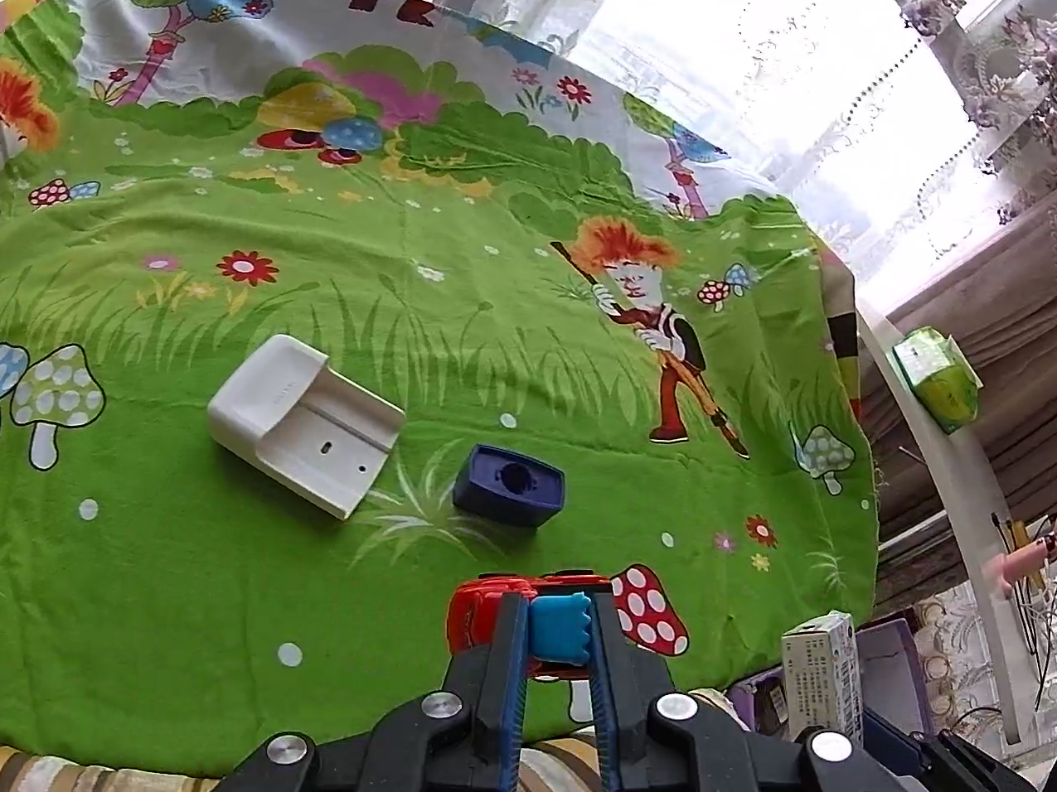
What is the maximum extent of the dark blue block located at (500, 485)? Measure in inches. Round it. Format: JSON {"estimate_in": 2}
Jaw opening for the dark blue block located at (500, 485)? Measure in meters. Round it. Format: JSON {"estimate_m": 0.04}
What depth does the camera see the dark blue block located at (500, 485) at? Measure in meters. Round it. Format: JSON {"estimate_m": 0.24}
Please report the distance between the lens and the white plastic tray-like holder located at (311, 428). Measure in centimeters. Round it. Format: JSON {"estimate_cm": 23}
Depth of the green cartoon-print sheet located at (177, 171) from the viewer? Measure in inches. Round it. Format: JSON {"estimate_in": 10}
